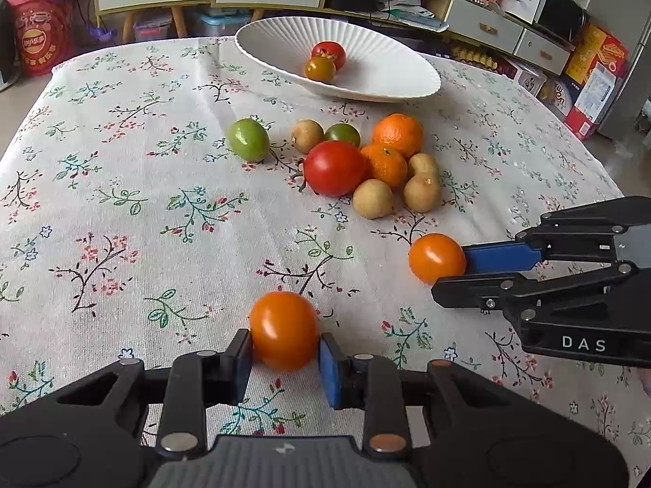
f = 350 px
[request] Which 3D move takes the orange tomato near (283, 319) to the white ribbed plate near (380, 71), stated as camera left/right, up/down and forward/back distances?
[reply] Right 10.6 cm; up 22.9 cm; forward 19.4 cm
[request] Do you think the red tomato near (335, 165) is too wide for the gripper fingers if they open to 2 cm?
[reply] Yes
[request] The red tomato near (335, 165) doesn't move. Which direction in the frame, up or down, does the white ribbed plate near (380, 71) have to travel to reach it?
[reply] Down
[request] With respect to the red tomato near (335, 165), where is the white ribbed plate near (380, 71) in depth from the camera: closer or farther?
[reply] Farther
